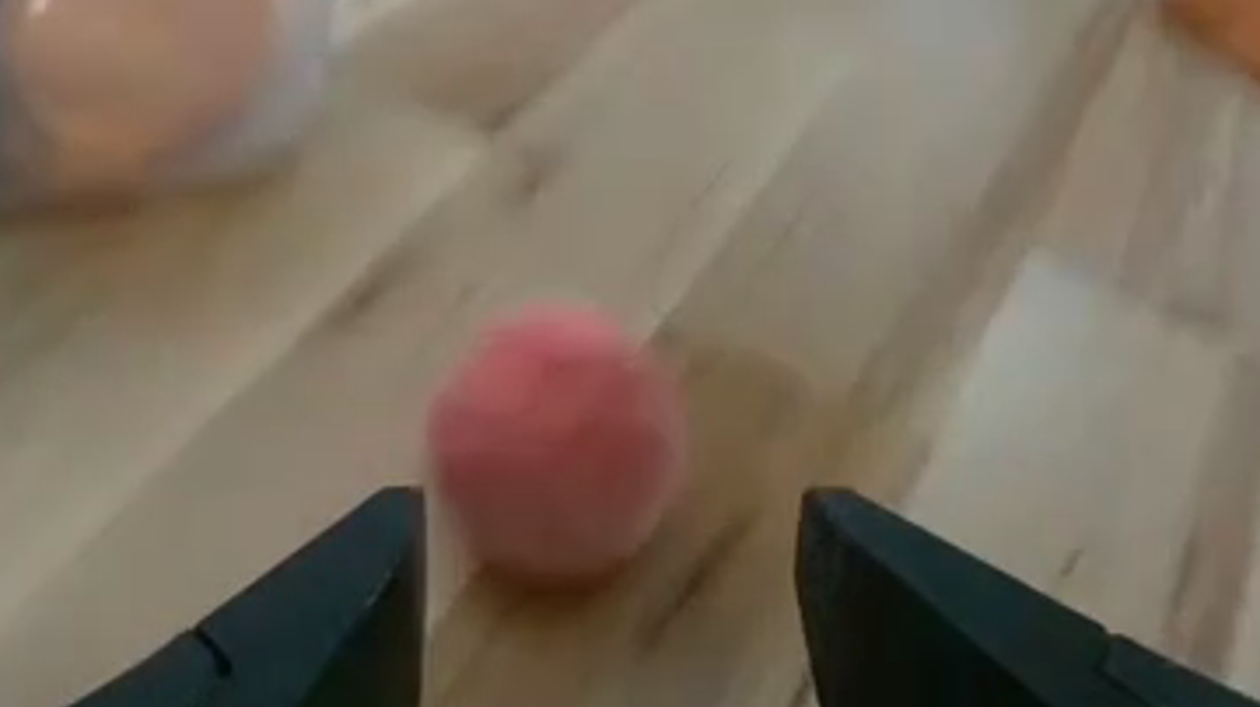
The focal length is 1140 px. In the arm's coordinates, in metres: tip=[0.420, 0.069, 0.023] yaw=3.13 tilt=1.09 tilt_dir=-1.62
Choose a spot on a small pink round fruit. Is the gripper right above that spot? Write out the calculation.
Small pink round fruit: pixel (558, 414)
Where the gripper would land: (594, 695)
Error right in the image ~ -0.006 m
Error up in the image ~ 0.022 m
Image right, in the arm's axes = (cos(yaw), sin(yaw)) = (cos(3.13), sin(3.13)) = (-1.000, 0.012)
Image up, in the arm's axes = (-sin(yaw), cos(yaw)) = (-0.012, -1.000)
Move = error right * image right + error up * image up = -0.006 * (-1.000, 0.012) + 0.022 * (-0.012, -1.000) = (0.006, -0.022) m
New position = tip + move = (0.420, 0.069) + (0.006, -0.022) = (0.426, 0.047) m
Distance to move = sqrt(0.006**2 + (-0.022)**2) = 0.023 m
Lined up (within 0.02 m)? 0.023 >= 0.02, so no
